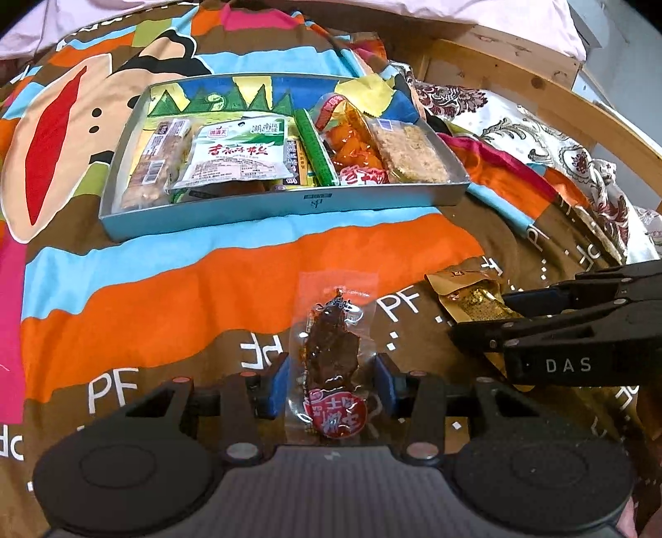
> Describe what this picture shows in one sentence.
A black gripper is positioned around a clear packet of dark brown food on a colourful patterned blanket, with a box of packaged snacks behind it and another black gripper at the right near a gold packet.
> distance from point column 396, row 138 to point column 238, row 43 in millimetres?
323
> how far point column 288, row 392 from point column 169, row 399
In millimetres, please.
68
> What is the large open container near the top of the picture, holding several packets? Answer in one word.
Box
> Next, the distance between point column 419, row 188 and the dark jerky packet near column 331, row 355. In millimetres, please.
194
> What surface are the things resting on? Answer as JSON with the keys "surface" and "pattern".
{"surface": "blanket", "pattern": "wavy brown, orange and blue stripes with a cartoon face and white letters"}
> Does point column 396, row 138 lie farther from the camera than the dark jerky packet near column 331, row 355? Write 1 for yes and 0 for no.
1
